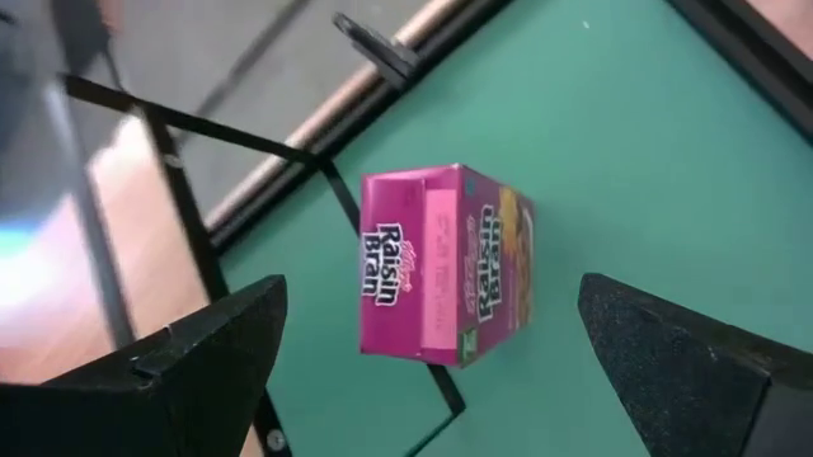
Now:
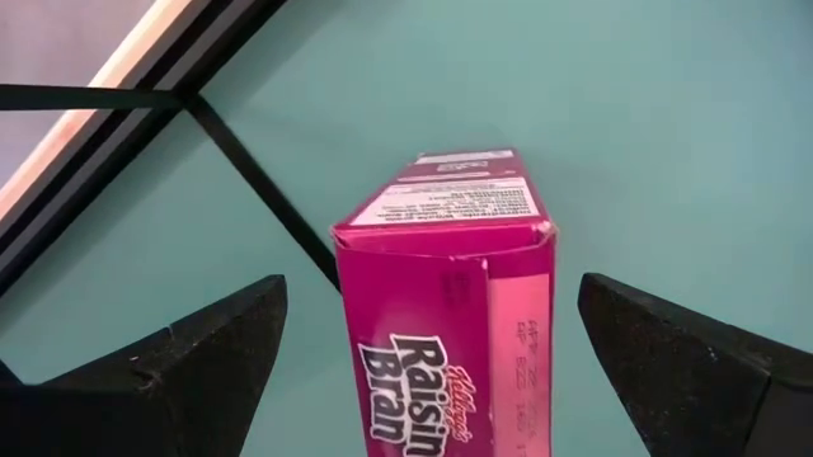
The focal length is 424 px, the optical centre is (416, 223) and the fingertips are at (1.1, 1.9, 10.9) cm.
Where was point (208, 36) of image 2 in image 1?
[345, 122]
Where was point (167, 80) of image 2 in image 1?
[315, 150]
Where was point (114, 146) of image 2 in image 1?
[280, 184]
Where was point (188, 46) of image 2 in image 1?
[332, 127]
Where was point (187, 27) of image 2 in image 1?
[334, 117]
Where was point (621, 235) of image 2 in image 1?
[619, 265]
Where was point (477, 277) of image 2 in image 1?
[419, 188]
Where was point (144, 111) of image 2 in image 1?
[299, 164]
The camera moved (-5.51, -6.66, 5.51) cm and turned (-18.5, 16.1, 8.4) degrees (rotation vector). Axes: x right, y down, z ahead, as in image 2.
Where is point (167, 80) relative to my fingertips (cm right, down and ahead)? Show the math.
Same point in image 1: (315, 150)
Lens distortion: small
Corrected for the turn = (315, 150) rotated by (18.5, -16.1, -8.4) degrees = (129, 5)
Parallax in y = 5 - 80 = -75 px
Pixels from centre = 5 - 223 = -218 px
Depth = (focal length · move down - pixels from centre · move ahead) / parallax = (424 · (-6.66) - (-218) · 5.51) / (-75) = (-2823.84 - (-1201.18)) / (-75) = -1622.66 / (-75) = 21.6 cm
Right of the camera ≈ -12.9 cm
Down from the camera ≈ -7.4 cm
Offset = (right, down, depth) - fingertips = (-12.9, -7.4, 21.6) - (1.1, 1.9, 10.9) = (-14.0, -9.3, 10.7) cm
Between the fingers? no
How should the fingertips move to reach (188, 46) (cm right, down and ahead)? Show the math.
Same point in image 1: (332, 127)
Lens distortion: small
Corrected for the turn = (332, 127) rotated by (18.5, -16.1, -8.4) degrees = (143, -29)
Parallax in y = -29 - 46 = -75 px
Pixels from centre = -29 - 223 = -252 px
Depth = (focal length · move down - pixels from centre · move ahead) / parallax = (424 · (-6.66) - (-252) · 5.51) / (-75) = (-2823.84 - (-1388.52)) / (-75) = -1435.32 / (-75) = 19.1 cm
Right of the camera ≈ -10.4 cm
Down from the camera ≈ -8.1 cm
Offset = (right, down, depth) - fingertips = (-10.4, -8.1, 19.1) - (1.1, 1.9, 10.9) = (-11.5, -10.0, 8.2) cm
Between the fingers? no
